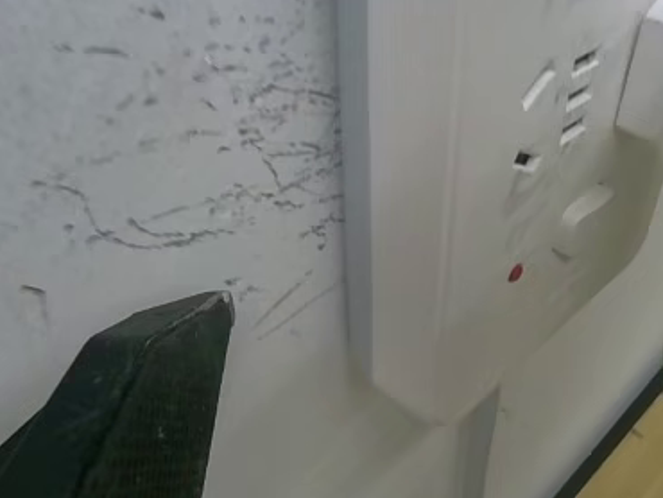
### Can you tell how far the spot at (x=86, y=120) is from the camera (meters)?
about 0.089 meters

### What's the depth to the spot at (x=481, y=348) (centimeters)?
about 14.7 centimeters

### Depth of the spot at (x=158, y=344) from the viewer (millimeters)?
about 82 millimeters

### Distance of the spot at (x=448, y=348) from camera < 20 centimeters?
yes

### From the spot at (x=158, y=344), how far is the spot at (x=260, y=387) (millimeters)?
about 53 millimeters

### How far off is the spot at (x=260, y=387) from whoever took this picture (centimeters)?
about 13.2 centimeters

